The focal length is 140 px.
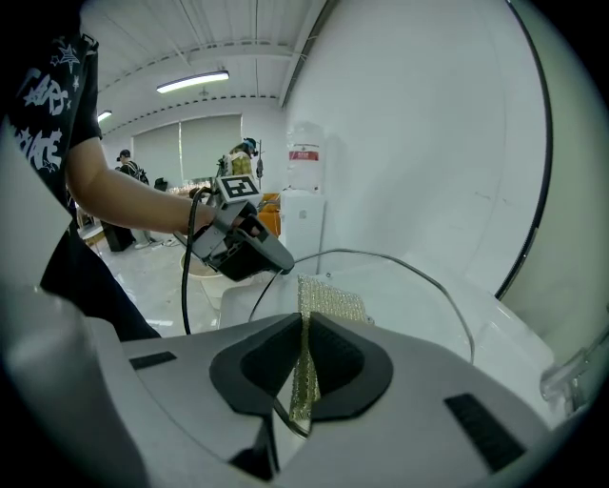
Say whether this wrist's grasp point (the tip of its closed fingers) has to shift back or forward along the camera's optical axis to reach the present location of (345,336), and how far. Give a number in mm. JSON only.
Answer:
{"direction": "back", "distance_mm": 36}

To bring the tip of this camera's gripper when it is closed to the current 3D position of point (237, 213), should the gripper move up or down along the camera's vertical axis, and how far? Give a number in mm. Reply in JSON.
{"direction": "up", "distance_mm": 98}

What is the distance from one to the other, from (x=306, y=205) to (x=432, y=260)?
824 millimetres

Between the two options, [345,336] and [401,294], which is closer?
[345,336]

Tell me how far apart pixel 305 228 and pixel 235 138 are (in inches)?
145.06

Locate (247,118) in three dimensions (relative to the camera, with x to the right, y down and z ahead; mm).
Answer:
(-1461, -3036, 2722)

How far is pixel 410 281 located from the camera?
0.843 feet

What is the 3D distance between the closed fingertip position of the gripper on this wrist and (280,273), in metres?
0.145

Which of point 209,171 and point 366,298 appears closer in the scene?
point 366,298

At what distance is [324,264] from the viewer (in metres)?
1.189

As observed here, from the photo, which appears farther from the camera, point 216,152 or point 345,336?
point 216,152

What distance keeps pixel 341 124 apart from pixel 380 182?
1.792ft

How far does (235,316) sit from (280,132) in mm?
3978

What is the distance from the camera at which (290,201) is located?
976mm

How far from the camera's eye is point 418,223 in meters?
0.382

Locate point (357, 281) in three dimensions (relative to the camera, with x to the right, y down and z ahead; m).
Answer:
(0.098, 0.077, 0.266)

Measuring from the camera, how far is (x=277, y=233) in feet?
5.534

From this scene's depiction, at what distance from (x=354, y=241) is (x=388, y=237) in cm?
24.0

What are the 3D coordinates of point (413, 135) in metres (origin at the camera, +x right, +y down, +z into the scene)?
(0.345, -0.346, 0.337)

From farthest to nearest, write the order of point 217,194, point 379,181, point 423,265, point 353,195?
1. point 353,195
2. point 379,181
3. point 423,265
4. point 217,194

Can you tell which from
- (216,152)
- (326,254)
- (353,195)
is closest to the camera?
(353,195)

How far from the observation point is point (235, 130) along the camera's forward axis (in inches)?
113.73

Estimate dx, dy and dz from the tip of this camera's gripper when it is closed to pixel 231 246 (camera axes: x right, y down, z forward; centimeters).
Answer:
(-12.2, -4.6, 12.2)

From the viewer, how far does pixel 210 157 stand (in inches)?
120.66

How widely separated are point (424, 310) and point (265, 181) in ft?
12.375

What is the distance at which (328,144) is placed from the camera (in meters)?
0.933

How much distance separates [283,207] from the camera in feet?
3.516
